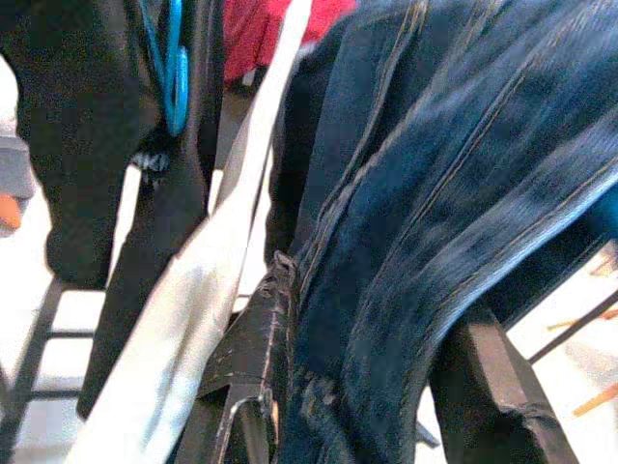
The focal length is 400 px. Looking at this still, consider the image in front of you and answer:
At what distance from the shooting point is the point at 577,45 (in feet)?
0.257

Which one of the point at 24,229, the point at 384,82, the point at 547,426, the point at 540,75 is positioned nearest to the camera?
the point at 547,426

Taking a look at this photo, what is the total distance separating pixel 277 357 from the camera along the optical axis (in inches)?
2.71

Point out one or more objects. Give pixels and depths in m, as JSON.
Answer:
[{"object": "jeans", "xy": [435, 192], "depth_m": 0.096}]

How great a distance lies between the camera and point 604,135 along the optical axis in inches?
2.93

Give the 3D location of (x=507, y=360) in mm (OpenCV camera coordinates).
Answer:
(33, 22, 65)

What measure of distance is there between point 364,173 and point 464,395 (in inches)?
2.75

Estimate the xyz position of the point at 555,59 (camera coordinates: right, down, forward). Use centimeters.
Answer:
(5.1, -3.5, 8.1)

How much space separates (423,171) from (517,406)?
2.36 inches

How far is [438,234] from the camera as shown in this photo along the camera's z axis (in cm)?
8.9

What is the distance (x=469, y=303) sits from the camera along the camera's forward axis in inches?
2.75

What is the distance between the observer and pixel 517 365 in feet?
0.212

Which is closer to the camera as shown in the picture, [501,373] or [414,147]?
[501,373]

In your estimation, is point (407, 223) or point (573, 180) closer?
point (573, 180)

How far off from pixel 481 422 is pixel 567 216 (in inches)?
1.50

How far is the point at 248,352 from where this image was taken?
0.069m

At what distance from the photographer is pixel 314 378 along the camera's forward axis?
110 millimetres

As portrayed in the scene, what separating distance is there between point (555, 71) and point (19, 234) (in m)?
1.050
